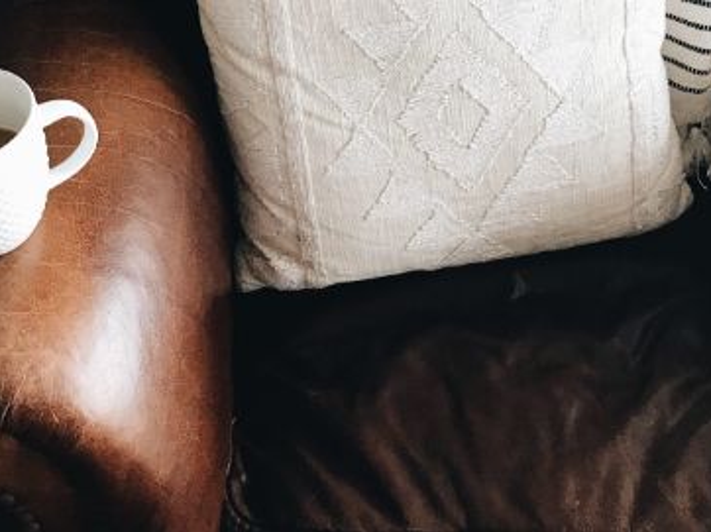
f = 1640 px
**Question:** Find the true width of the mug handle.
**Answer:** 1.3 inches

